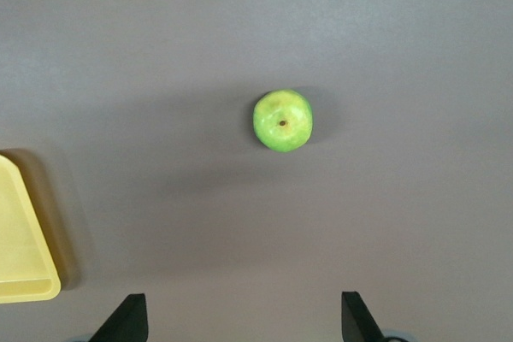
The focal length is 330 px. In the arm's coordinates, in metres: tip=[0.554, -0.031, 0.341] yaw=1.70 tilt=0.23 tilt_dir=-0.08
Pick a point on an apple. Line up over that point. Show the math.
Apple: at (284, 121)
Where the gripper would land: (267, 140)
Error right in the picture ~ 0.024 m
Error up in the picture ~ 0.039 m
Picture right, in the arm's axes = (cos(yaw), sin(yaw)) = (cos(1.70), sin(1.70)) = (-0.129, 0.992)
Picture up, in the arm's axes = (-sin(yaw), cos(yaw)) = (-0.992, -0.129)
Move = error right * picture right + error up * picture up = 0.024 * (-0.129, 0.992) + 0.039 * (-0.992, -0.129) = (-0.042, 0.019) m
Goal = tip + move = (0.554, -0.031) + (-0.042, 0.019) = (0.512, -0.012) m
Length of the move = sqrt((-0.042)**2 + 0.019**2) = 0.046 m
Lined up before the move (within 0.02 m)? 0.046 >= 0.02, so no
